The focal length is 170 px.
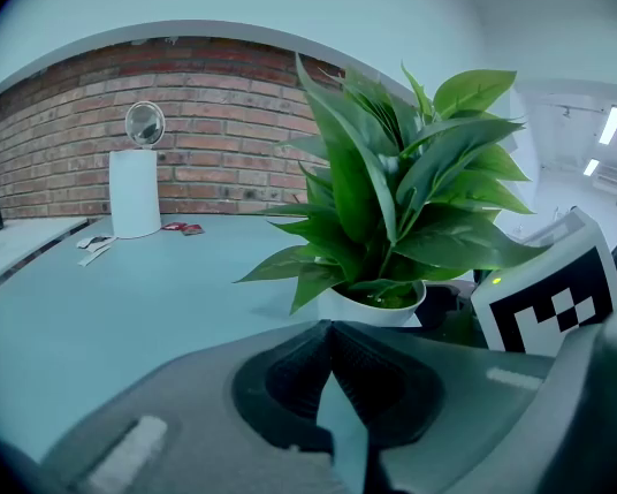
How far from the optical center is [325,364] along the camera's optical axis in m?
0.097

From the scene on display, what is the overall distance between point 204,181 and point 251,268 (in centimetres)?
45.9

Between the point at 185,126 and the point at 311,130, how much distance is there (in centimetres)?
46.4

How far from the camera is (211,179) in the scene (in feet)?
1.861

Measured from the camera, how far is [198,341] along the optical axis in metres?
0.162

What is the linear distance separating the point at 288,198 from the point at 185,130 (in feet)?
1.503

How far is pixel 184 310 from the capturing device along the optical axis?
0.645ft

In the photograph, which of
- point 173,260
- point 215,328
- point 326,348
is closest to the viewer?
point 326,348

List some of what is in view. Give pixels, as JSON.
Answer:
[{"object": "pot", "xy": [378, 304]}]

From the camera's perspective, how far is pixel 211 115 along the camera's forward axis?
1.567 feet

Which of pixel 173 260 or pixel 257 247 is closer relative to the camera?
pixel 173 260

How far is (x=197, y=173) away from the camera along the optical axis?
54.3 cm

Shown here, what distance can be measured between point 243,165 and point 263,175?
0.267 feet

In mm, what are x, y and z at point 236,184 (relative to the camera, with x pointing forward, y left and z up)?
(604, 269, 227)

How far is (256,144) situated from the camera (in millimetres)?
569

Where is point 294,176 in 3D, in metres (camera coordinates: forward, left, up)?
(0.661, 0.060, 0.279)

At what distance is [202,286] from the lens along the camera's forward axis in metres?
0.247
